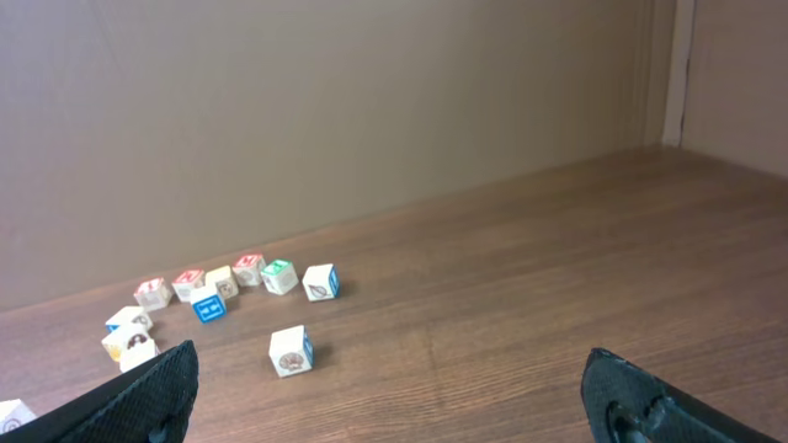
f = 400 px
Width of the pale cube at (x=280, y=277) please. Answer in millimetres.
41 mm

